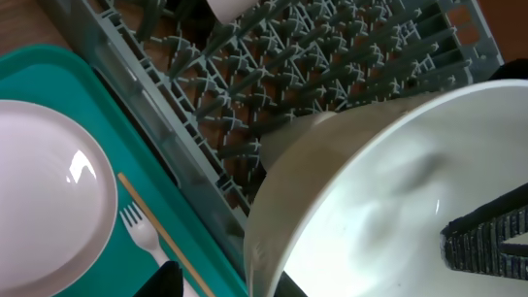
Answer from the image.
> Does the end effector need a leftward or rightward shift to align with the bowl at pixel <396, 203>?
right
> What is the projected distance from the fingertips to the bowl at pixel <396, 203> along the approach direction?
about 44mm
